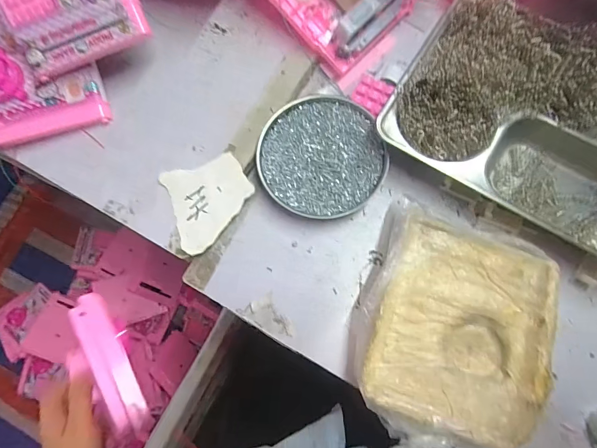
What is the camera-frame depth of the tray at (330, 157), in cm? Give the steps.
Edge pixels: (255, 157), (388, 157)
Actual span parallel to the image plane ≈ 14.4 cm
Span in the image = 388 - 255 = 133 px
Focal length ≈ 350 px
Depth = focal length · actual span / span in the image = 350 · 14.4 / 133 = 37.9 cm
